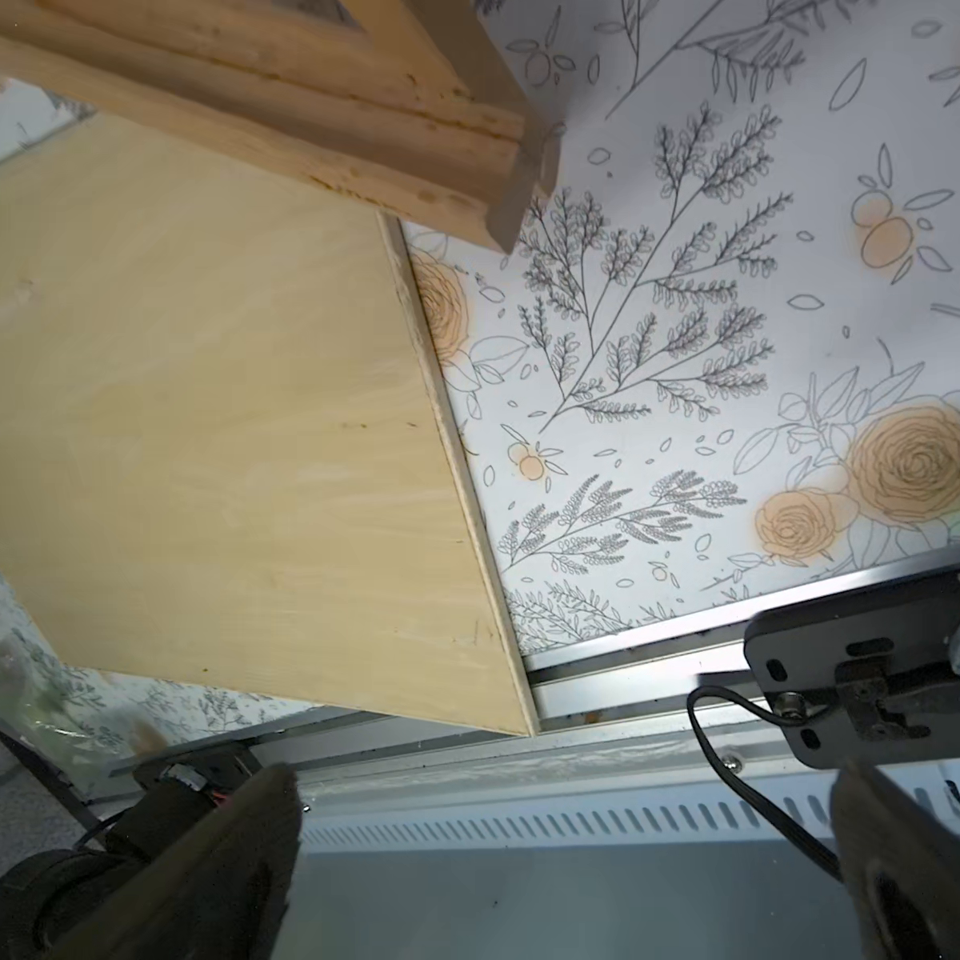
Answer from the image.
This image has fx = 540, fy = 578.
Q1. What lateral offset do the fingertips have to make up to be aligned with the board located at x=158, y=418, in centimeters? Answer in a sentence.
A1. The arm's lateral step to align the jaws with the board located at x=158, y=418 is 21.7 centimeters left.

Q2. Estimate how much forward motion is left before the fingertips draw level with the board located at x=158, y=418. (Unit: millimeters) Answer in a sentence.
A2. In the pointing direction, the distance still to close between the jaws and the board located at x=158, y=418 is 208 millimeters.

